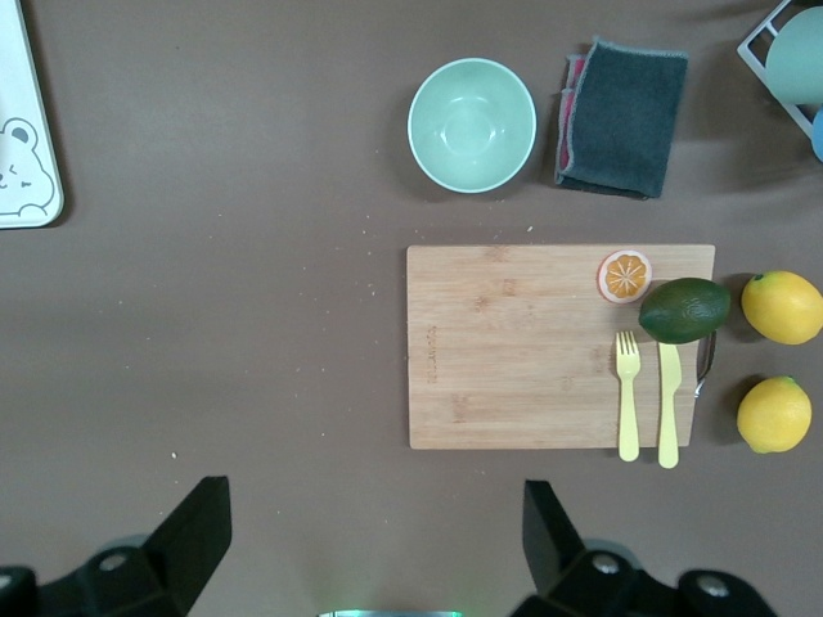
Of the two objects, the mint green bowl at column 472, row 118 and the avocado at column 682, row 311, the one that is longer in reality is the mint green bowl.
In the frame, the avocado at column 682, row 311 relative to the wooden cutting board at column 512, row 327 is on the right.
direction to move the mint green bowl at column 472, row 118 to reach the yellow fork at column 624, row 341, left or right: right
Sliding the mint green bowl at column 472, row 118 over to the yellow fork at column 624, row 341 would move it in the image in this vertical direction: down.
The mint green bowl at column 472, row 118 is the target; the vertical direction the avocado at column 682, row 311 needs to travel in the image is up.
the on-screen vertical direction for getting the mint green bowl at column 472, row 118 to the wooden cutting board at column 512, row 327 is down
